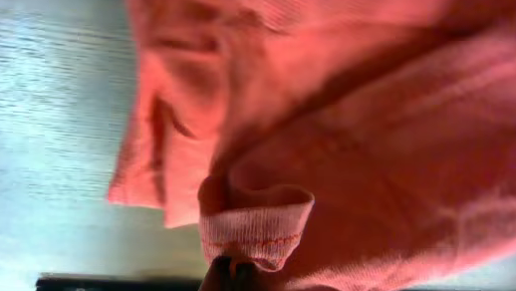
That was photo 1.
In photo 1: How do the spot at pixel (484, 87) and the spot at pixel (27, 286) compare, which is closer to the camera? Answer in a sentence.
Between the spot at pixel (484, 87) and the spot at pixel (27, 286), the one that comes first in depth is the spot at pixel (484, 87).
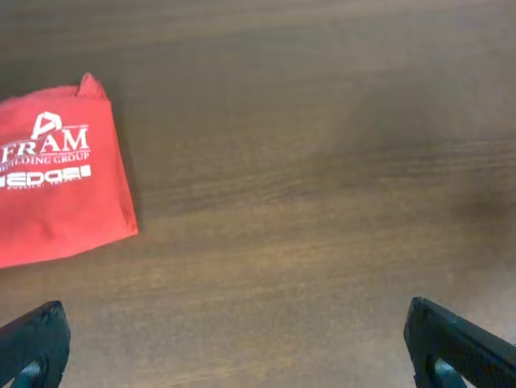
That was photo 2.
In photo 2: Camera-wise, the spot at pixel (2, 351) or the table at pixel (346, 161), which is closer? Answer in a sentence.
Between the spot at pixel (2, 351) and the table at pixel (346, 161), the lens is nearest to the spot at pixel (2, 351).
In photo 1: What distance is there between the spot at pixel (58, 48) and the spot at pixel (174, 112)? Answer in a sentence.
distance from the spot at pixel (58, 48) to the spot at pixel (174, 112) is roughly 5.3 centimetres
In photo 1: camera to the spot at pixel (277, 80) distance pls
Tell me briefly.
The spot at pixel (277, 80) sits 14.1 centimetres from the camera.
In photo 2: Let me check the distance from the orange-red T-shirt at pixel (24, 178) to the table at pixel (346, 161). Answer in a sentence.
A straight line from the orange-red T-shirt at pixel (24, 178) to the table at pixel (346, 161) would be 35.6 centimetres long.
